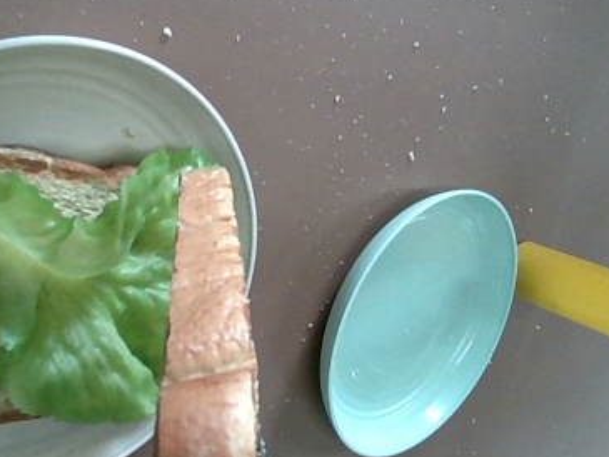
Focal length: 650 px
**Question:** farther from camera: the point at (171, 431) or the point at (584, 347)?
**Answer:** I'd go with the point at (584, 347).

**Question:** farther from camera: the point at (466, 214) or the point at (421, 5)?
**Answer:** I'd go with the point at (466, 214).

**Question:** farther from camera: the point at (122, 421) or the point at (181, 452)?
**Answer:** I'd go with the point at (122, 421).

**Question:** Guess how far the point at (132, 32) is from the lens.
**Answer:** Estimated at 274 mm.

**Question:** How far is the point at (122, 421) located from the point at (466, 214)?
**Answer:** About 297 mm, straight-line.

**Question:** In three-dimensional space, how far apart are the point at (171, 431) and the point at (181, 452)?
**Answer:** About 5 mm, straight-line.

